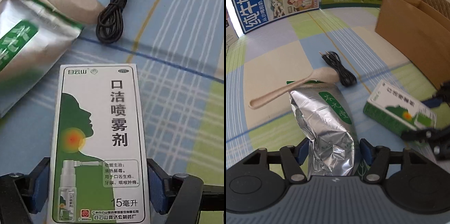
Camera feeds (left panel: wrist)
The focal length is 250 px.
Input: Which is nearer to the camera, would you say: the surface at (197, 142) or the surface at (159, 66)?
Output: the surface at (197, 142)
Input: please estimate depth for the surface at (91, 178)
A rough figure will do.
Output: approx. 125 millimeters
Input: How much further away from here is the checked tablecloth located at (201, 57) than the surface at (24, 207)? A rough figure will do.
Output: approx. 143 millimeters
